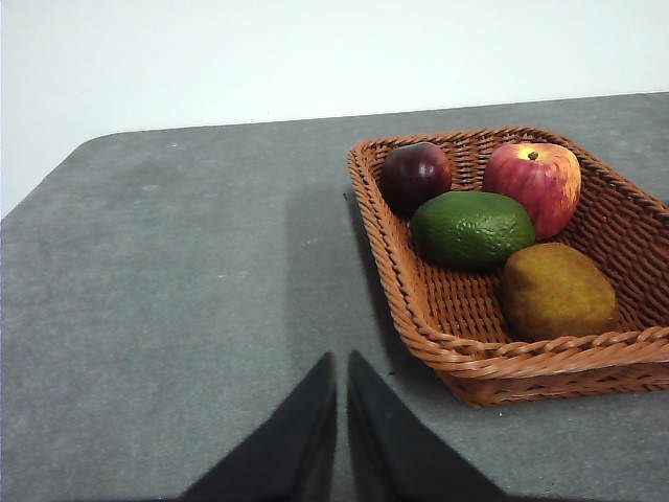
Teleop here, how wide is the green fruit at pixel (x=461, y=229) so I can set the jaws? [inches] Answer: about 2.1 inches
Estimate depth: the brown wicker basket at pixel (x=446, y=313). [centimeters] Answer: about 30.6 centimeters
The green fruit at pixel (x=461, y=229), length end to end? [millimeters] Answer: about 83 millimeters
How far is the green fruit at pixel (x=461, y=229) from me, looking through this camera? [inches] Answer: about 12.5 inches
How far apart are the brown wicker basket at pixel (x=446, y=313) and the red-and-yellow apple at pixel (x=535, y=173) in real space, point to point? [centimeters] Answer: about 12.4 centimeters
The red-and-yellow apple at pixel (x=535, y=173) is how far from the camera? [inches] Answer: about 13.4 inches
